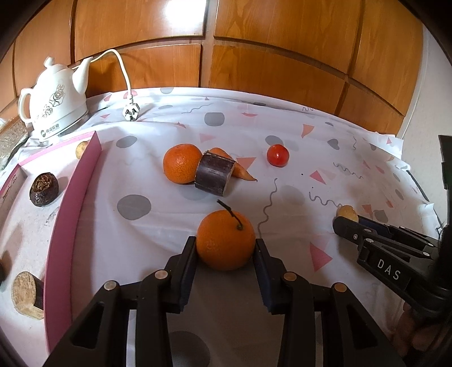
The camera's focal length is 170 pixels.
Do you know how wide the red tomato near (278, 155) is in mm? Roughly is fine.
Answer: approximately 30 millimetres
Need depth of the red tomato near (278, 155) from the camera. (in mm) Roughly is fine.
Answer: approximately 200 millimetres
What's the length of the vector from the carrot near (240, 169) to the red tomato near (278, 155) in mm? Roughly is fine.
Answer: approximately 57 millimetres
